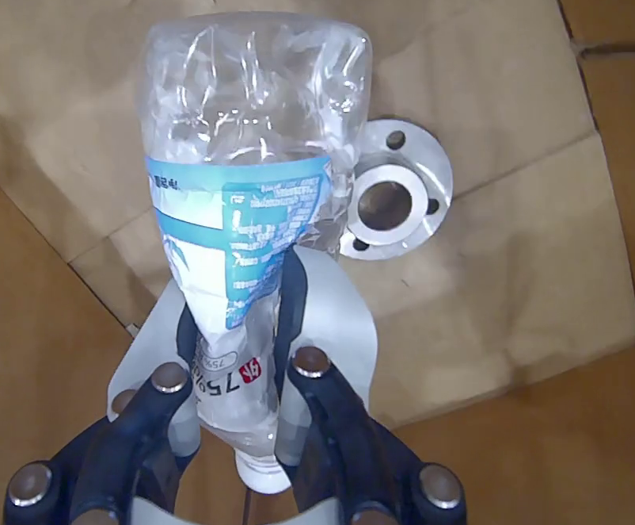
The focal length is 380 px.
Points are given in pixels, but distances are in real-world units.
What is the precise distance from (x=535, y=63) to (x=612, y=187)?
6.2 cm

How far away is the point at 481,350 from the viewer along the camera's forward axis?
20.5 centimetres

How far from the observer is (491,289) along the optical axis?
189 millimetres

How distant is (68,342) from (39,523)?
0.386ft

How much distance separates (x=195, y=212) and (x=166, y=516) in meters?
0.06

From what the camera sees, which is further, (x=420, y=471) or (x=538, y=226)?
(x=538, y=226)

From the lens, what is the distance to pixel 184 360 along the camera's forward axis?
95 mm

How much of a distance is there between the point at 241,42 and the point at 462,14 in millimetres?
90

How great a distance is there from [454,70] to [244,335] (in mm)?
122

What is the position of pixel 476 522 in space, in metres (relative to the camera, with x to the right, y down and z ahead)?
(0.067, 0.111, 0.172)

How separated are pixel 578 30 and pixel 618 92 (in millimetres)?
25

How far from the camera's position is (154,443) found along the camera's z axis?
0.07 m

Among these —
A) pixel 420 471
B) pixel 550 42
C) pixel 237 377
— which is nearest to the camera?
pixel 420 471

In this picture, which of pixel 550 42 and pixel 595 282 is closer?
pixel 550 42

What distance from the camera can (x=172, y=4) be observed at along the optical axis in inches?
5.14

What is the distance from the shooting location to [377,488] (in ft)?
0.22

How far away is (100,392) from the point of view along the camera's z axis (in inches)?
6.23

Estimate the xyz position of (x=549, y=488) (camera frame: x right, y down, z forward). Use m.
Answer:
(0.095, 0.094, 0.171)

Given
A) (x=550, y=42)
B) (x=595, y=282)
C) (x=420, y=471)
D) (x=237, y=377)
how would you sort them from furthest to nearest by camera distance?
(x=595, y=282) > (x=550, y=42) > (x=237, y=377) > (x=420, y=471)

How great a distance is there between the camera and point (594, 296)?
0.631 ft

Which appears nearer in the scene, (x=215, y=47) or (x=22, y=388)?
(x=215, y=47)

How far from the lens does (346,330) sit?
0.322 feet

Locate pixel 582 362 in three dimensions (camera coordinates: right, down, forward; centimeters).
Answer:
(13.1, 5.1, 20.9)
